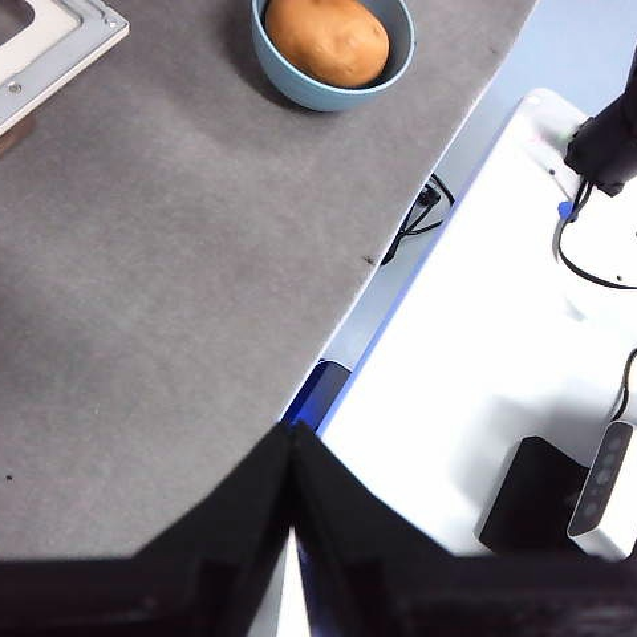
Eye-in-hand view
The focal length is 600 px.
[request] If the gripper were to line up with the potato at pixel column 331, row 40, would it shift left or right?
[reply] right
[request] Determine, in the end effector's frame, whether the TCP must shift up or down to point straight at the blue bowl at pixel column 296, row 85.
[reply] up
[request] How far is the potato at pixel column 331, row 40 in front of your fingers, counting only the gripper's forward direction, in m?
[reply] 0.348 m
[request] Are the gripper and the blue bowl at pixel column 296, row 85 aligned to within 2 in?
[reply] no
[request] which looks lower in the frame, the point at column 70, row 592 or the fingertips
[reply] the point at column 70, row 592
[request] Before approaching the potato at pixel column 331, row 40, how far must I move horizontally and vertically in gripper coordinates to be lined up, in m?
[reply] 0.027 m right, 0.105 m up
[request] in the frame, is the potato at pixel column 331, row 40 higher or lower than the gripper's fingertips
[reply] higher
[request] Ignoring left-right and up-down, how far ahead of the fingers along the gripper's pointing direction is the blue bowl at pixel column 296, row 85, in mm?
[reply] 343 mm
